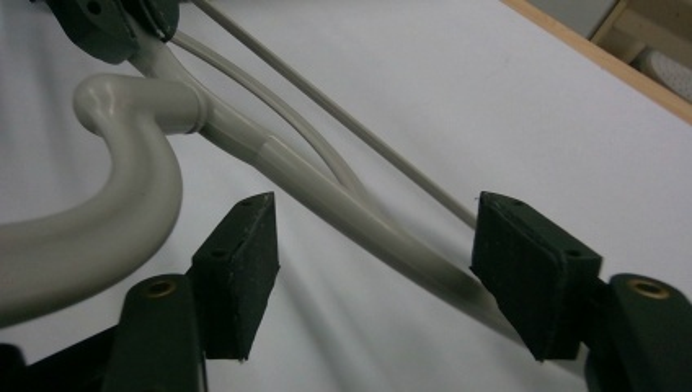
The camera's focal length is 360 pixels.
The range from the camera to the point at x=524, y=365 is 16.5 cm.
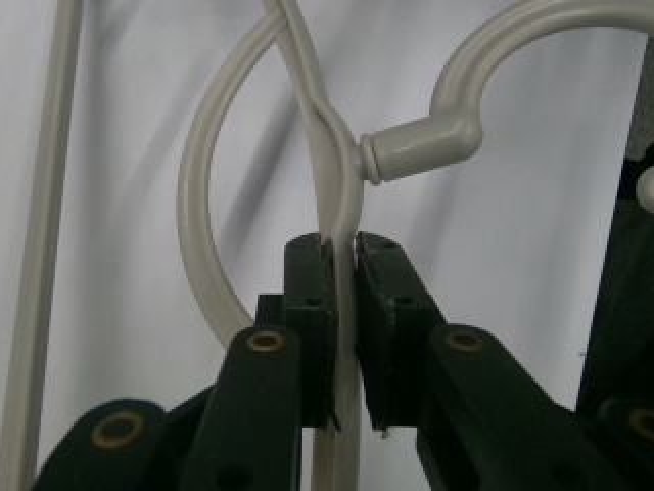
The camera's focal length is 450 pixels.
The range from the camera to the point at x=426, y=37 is 19.9 cm.
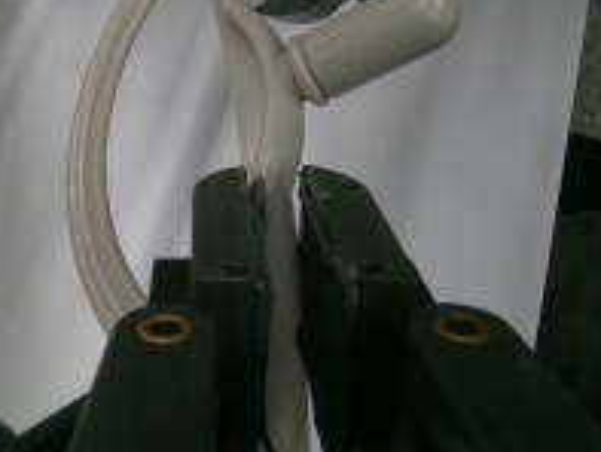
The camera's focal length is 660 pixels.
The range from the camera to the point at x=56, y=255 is 19.9 cm.
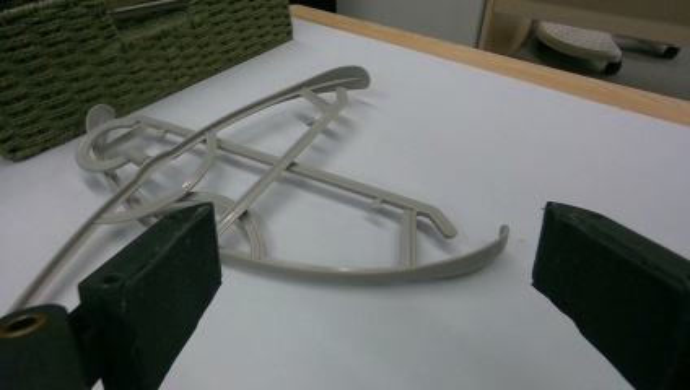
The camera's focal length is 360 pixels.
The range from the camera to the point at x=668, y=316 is 6.2 cm.
